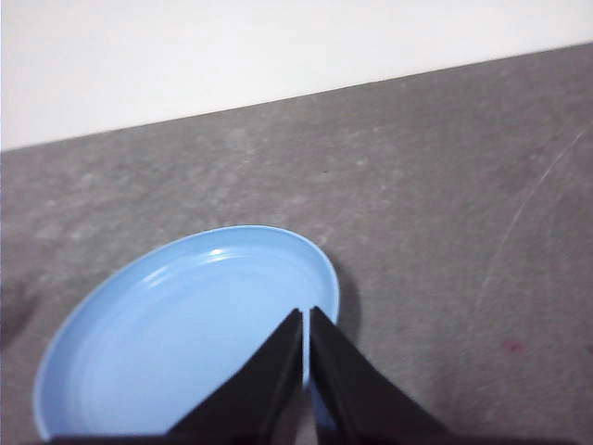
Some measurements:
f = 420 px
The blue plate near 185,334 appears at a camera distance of 30 cm.
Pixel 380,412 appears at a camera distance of 7 cm.
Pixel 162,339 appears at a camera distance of 30 cm.
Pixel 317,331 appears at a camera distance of 10 cm.
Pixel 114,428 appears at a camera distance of 25 cm.
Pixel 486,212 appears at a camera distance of 34 cm.
